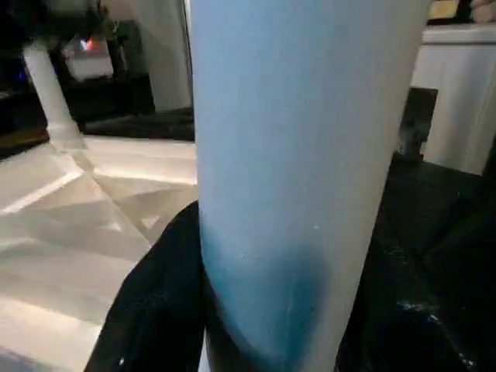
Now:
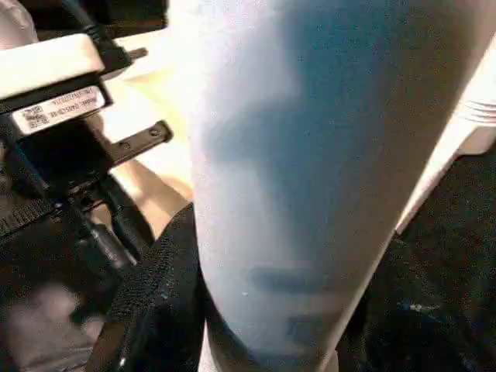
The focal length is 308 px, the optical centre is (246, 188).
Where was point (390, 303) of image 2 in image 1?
on the gripper
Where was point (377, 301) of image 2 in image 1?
on the gripper
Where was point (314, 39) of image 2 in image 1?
out of view
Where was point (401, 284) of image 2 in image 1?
on the gripper
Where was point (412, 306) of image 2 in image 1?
on the gripper
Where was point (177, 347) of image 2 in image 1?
on the gripper
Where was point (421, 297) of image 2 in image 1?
on the gripper
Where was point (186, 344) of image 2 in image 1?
on the gripper
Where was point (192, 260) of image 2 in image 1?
on the gripper
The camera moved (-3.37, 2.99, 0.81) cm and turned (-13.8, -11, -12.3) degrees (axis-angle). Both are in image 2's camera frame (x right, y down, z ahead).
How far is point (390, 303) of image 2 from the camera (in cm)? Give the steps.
Same point in image 1: it moves with the camera, so can't triangulate
Depth by eye ≈ 6.3 cm
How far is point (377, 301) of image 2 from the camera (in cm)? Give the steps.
Same point in image 1: it moves with the camera, so can't triangulate
Depth by eye ≈ 6.5 cm
